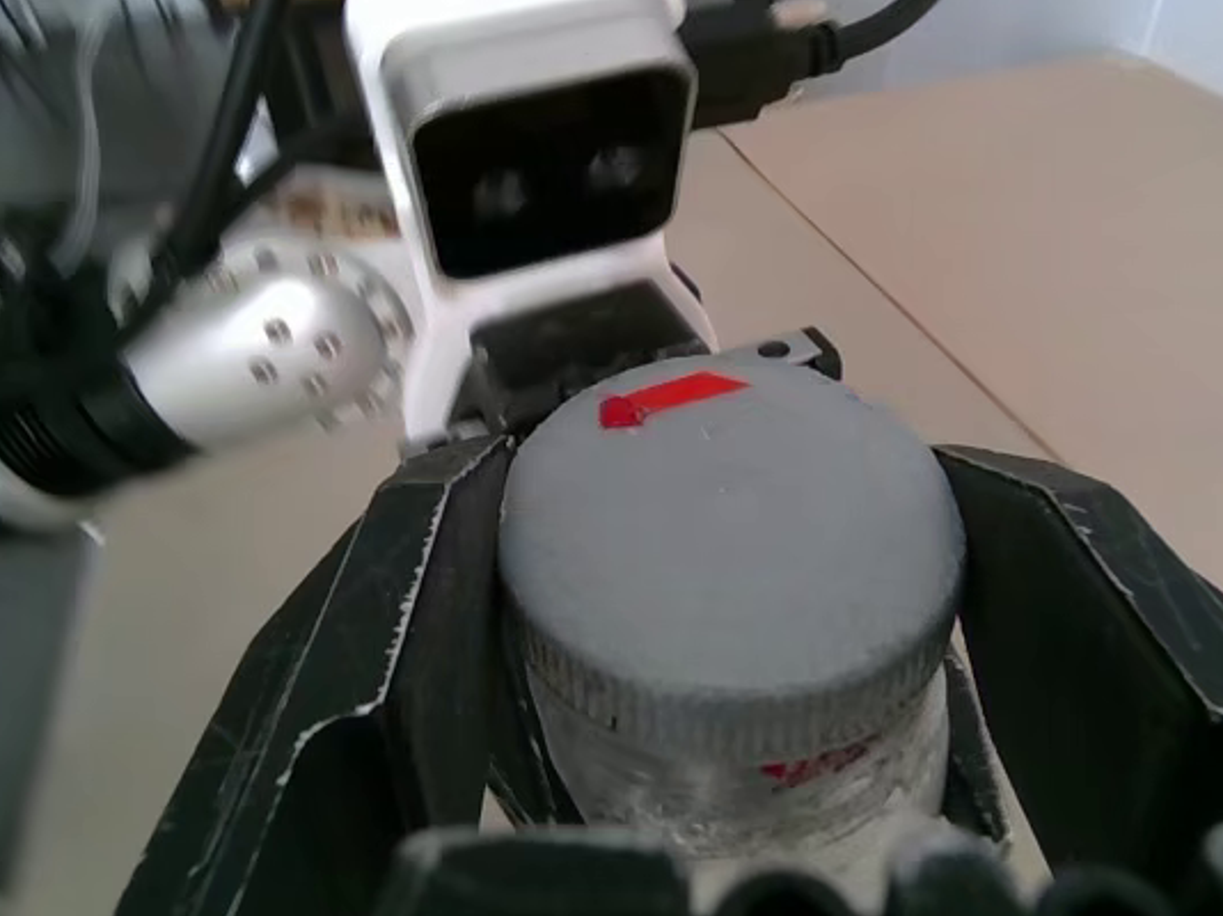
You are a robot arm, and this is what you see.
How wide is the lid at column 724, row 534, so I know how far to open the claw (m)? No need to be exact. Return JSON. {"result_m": 0.04}
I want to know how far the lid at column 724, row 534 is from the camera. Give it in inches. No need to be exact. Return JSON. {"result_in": 3}
